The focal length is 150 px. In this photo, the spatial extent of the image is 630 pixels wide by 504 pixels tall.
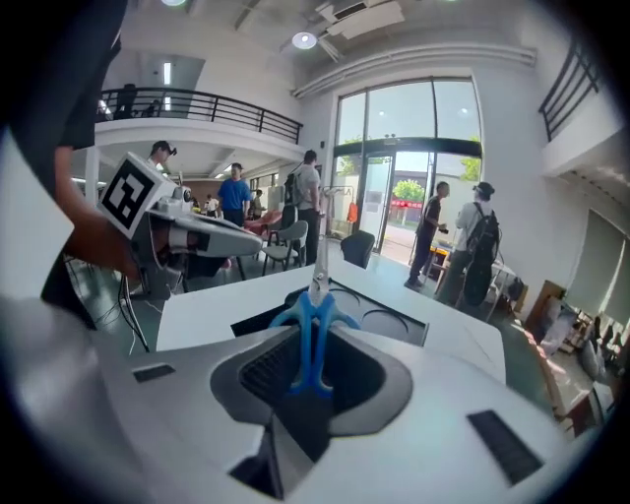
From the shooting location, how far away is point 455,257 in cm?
135.0

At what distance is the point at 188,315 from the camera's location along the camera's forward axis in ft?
0.93

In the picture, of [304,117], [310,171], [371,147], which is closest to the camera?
[310,171]

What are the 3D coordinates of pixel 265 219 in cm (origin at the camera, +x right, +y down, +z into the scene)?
(-100.5, -65.9, 279.1)

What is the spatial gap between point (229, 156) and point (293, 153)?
2010 mm

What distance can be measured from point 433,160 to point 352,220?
2.15 m

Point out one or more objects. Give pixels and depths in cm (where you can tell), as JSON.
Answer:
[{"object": "container", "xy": [394, 324], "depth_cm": 24.3}, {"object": "scissors", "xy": [312, 330]}]

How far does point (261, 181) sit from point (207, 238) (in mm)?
6742

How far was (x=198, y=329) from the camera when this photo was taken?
258 millimetres

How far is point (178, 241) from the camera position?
12.9 cm

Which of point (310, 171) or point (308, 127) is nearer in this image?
point (310, 171)

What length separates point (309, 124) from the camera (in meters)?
3.72

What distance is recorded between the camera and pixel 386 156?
9.268 feet

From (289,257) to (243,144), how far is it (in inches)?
132.19

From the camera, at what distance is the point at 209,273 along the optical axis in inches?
7.36

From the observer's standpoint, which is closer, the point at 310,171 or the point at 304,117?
the point at 310,171

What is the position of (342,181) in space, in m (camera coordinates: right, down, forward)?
(0.698, -1.936, 3.793)

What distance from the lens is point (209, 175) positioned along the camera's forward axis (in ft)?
16.38
